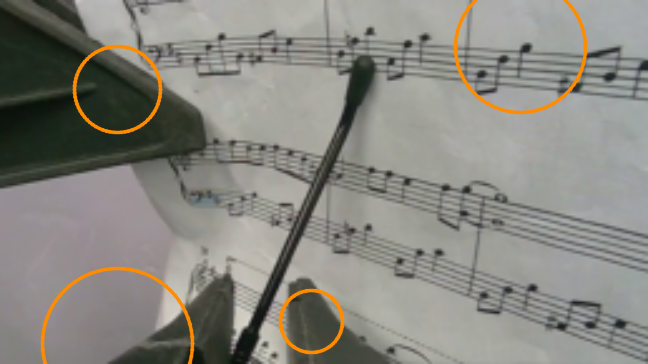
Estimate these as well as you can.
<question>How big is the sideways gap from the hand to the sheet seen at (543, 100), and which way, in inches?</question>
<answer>2.4 right</answer>
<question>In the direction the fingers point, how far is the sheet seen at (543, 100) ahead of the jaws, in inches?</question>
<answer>0.4</answer>
